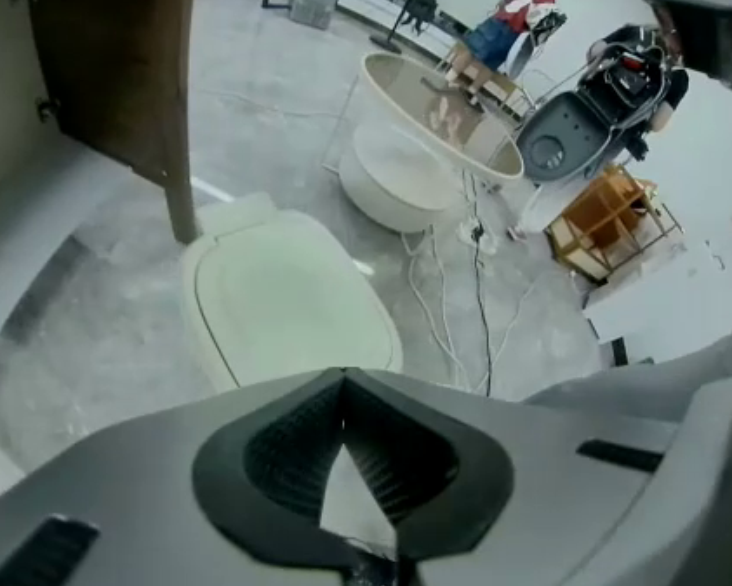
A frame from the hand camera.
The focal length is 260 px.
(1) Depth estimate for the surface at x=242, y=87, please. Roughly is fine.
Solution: approx. 934 millimeters
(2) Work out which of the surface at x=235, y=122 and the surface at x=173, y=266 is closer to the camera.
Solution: the surface at x=173, y=266
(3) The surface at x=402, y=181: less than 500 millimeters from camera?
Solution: no
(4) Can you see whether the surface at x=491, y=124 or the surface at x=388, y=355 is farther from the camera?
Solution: the surface at x=491, y=124
